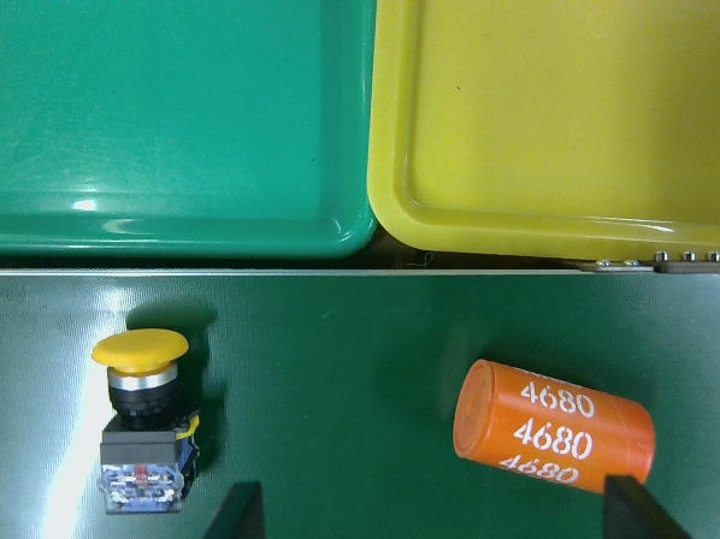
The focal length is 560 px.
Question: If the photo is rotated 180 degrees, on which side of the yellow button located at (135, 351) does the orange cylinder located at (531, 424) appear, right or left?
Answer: left

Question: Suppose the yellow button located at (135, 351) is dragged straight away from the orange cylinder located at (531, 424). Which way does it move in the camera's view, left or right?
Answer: left

